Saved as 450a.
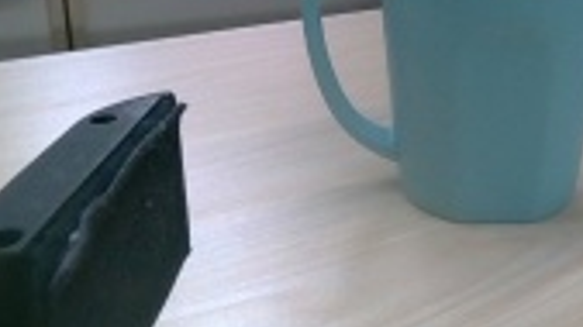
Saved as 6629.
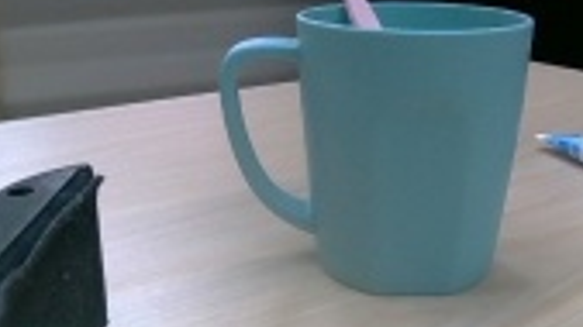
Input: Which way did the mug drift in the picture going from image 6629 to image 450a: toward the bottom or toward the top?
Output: Toward the top
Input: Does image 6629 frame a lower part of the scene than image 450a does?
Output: No
